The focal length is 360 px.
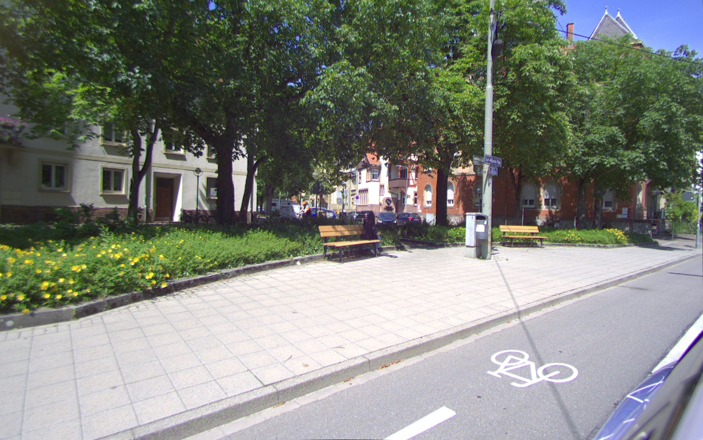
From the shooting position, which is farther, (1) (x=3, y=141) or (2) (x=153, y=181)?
(2) (x=153, y=181)

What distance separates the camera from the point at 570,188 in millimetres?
34753

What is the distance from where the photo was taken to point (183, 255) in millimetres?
6004

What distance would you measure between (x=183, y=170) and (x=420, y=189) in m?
27.5

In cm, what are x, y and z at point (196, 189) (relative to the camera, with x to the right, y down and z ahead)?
(-1117, -186, 2702)

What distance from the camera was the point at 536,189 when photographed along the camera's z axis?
3571cm

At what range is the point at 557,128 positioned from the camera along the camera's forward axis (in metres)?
16.4

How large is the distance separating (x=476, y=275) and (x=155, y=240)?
21.8ft

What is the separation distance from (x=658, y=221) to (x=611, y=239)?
2184 cm

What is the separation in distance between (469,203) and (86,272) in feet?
115

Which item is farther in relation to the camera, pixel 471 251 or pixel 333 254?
pixel 471 251

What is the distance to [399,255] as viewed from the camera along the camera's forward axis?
33.6 ft

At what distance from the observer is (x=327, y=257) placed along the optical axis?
9.06 metres

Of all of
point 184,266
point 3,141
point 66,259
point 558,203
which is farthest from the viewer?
point 558,203

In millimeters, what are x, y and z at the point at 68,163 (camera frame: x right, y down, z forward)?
(-16283, -2952, 21252)

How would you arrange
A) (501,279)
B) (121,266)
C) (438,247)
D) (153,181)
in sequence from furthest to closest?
(153,181) > (438,247) > (501,279) > (121,266)

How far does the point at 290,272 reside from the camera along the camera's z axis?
23.3ft

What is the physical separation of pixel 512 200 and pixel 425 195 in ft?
33.6

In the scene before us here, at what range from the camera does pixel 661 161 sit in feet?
56.9

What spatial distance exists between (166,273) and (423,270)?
17.2 feet

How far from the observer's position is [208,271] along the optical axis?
630cm

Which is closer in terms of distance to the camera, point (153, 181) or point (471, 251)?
point (471, 251)

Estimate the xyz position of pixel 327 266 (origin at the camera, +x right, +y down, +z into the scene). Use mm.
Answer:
(-416, 1070, 7971)
